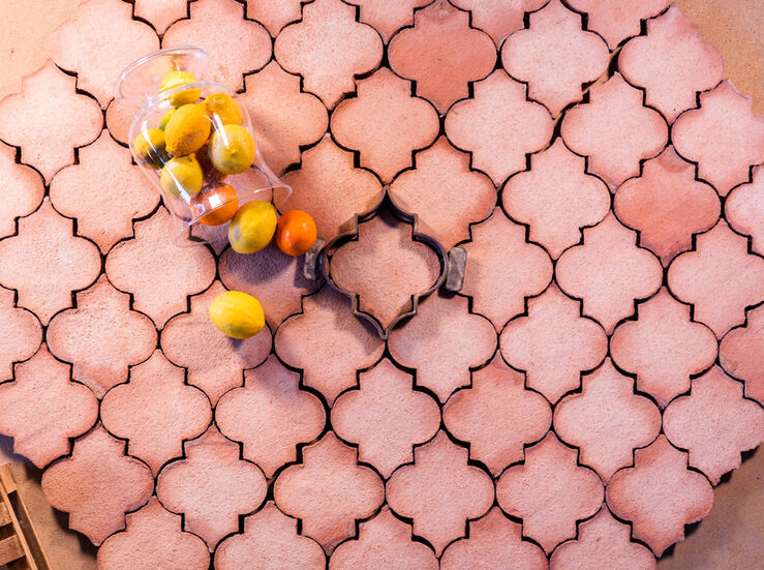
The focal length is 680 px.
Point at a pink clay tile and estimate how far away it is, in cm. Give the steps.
Position in the image: (439, 491)
Edges: (438, 556), (441, 431)
Size in pixels = √((441 - 438)² + (556 - 431)²) = 125 px
Physical size ≈ 17.9 cm
Distance from the camera = focal length · physical size / size in pixels = 680 · 17.9 / 125 = 97.4 cm
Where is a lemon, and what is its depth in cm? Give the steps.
Position in the image: (237, 315)
Edges: (211, 304), (265, 325)
Size in pixels = √((265 - 211)² + (325 - 304)²) = 58 px
Physical size ≈ 7.7 cm
Distance from the camera = focal length · physical size / size in pixels = 680 · 7.7 / 58 = 90.3 cm
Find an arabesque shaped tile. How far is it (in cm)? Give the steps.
Position in the image: (329, 491)
Edges: (316, 442), (340, 541)
Size in pixels = √((340 - 316)² + (541 - 442)²) = 102 px
Physical size ≈ 14.7 cm
Distance from the camera = focal length · physical size / size in pixels = 680 · 14.7 / 102 = 98.0 cm
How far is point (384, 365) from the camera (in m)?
0.983
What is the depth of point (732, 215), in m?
1.010
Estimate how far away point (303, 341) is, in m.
0.983
